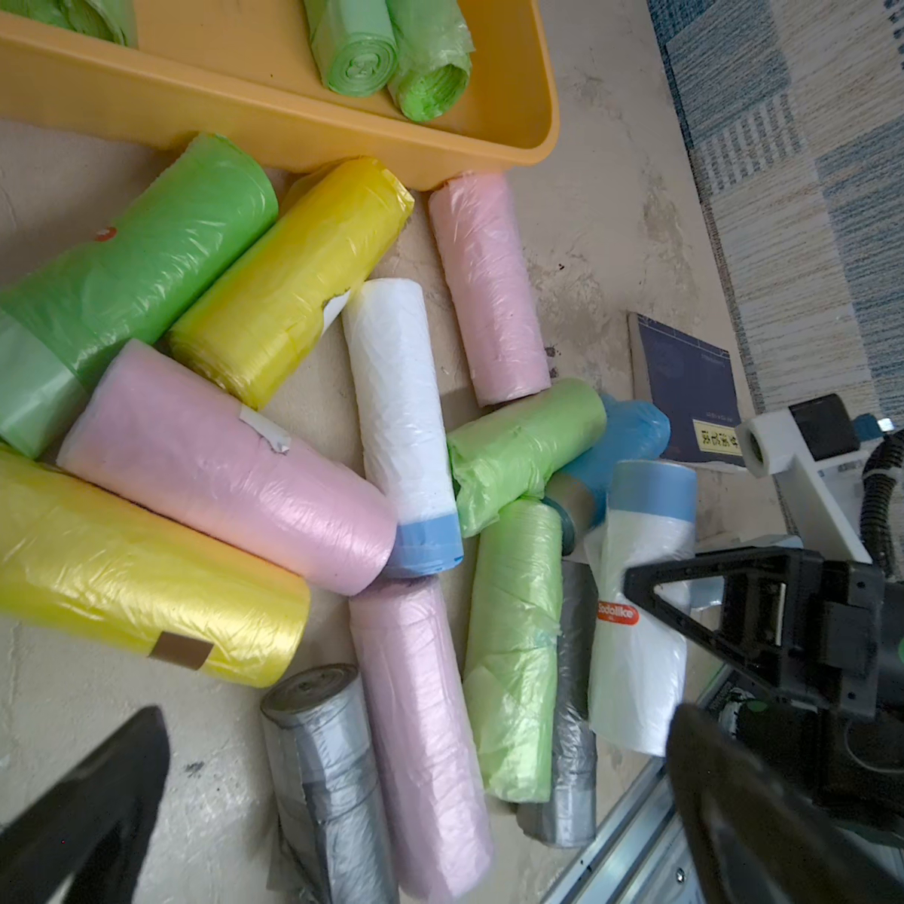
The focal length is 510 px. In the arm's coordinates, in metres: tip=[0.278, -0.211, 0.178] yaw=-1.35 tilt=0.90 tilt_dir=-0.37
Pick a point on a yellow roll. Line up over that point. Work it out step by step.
Yellow roll: pixel (19, 541)
Spot straight below the gripper: (236, 648)
Gap right in the image: about -0.070 m
Gap up in the image: about 0.034 m
Image right, in the arm's axes = (cos(yaw), sin(yaw)) = (cos(-1.35), sin(-1.35)) = (0.219, -0.976)
Image up, in the arm's axes = (-sin(yaw), cos(yaw)) = (0.976, 0.219)
Move = gap right * image right + gap up * image up = -0.070 * (0.219, -0.976) + 0.034 * (0.976, 0.219) = (0.018, 0.076) m
Goal = tip + move = (0.278, -0.211) + (0.018, 0.076) = (0.296, -0.135) m
Length of the move = sqrt(0.018^2 + 0.076^2) = 0.078 m
Lined up to begin with (within 0.02 m)? 0.078 >= 0.02, so no
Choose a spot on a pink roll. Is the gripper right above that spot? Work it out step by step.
Pink roll: pixel (166, 441)
Spot straight below the gripper: (236, 648)
Gap right in the image: about -0.033 m
Gap up in the image: about 0.069 m
Image right, in the arm's axes = (cos(yaw), sin(yaw)) = (cos(-1.35), sin(-1.35)) = (0.219, -0.976)
Image up, in the arm's axes = (-sin(yaw), cos(yaw)) = (0.976, 0.219)
Move = gap right * image right + gap up * image up = -0.033 * (0.219, -0.976) + 0.069 * (0.976, 0.219) = (0.060, 0.047) m
Goal = tip + move = (0.278, -0.211) + (0.060, 0.047) = (0.338, -0.164) m
Length of the move = sqrt(0.060^2 + 0.047^2) = 0.076 m
Lined up (within 0.02 m)? 0.076 >= 0.02, so no
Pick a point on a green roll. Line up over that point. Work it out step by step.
Green roll: pixel (19, 355)
Spot straight below the gripper: (236, 648)
Gap right in the image: about -0.078 m
Gap up in the image: about 0.091 m
Image right, in the arm's axes = (cos(yaw), sin(yaw)) = (cos(-1.35), sin(-1.35)) = (0.219, -0.976)
Image up, in the arm's axes = (-sin(yaw), cos(yaw)) = (0.976, 0.219)
Move = gap right * image right + gap up * image up = -0.078 * (0.219, -0.976) + 0.091 * (0.976, 0.219) = (0.072, 0.096) m
Goal = tip + move = (0.278, -0.211) + (0.072, 0.096) = (0.350, -0.115) m
Length of the move = sqrt(0.072^2 + 0.096^2) = 0.120 m
Lined up to begin with (within 0.02 m)? 0.120 >= 0.02, so no
